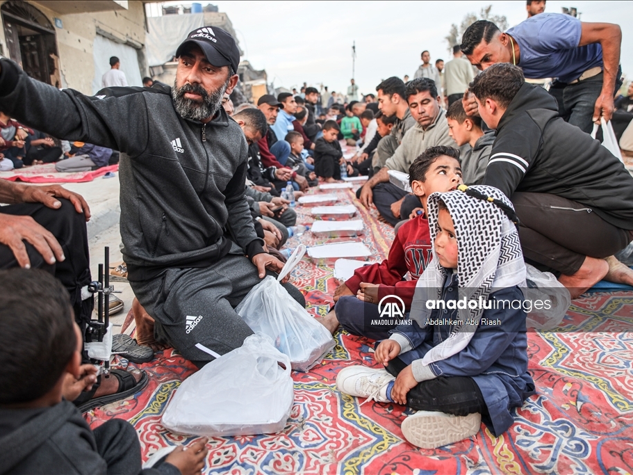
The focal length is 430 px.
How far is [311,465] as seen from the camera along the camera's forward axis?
1.54 meters

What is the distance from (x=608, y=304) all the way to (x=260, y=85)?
27.4 metres

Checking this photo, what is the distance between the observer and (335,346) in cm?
236

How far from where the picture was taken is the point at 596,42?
3394mm

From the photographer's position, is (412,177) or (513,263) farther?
(412,177)

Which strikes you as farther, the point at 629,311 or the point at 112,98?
the point at 629,311

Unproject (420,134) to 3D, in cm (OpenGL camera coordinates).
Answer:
(111, 110, -462)

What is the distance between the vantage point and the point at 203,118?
2156 millimetres

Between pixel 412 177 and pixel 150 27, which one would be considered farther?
pixel 150 27

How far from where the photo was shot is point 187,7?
2368 centimetres

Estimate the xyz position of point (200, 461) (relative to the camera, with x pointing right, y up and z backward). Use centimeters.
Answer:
(-35, -68, -130)

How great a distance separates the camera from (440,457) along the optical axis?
1.56 metres

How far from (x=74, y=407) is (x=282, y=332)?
118 cm

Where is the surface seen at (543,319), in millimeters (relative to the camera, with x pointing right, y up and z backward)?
(1331, -482, -2556)

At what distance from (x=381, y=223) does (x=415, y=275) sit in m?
2.37

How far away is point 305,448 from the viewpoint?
1.61m

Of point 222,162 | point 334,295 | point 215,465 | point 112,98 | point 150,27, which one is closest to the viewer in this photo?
point 215,465

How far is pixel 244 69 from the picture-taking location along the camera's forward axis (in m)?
25.8

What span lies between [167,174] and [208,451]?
1.24m

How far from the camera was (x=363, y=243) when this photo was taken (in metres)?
4.01

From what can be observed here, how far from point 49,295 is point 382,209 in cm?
406

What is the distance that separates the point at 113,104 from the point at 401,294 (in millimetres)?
1685

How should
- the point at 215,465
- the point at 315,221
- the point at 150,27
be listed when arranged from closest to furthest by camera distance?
the point at 215,465 → the point at 315,221 → the point at 150,27
